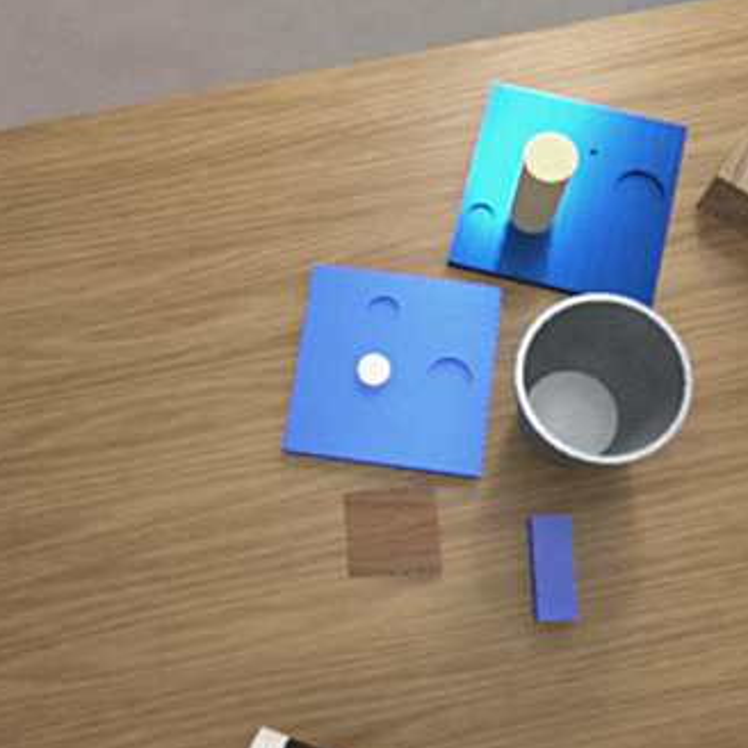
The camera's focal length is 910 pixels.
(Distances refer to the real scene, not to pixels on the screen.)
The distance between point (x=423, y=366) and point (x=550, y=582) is 15.0 centimeters.
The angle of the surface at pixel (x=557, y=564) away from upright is 90 degrees.
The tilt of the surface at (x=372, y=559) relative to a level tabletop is 8 degrees.
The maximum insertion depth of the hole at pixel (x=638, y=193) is 0.5 centimeters.
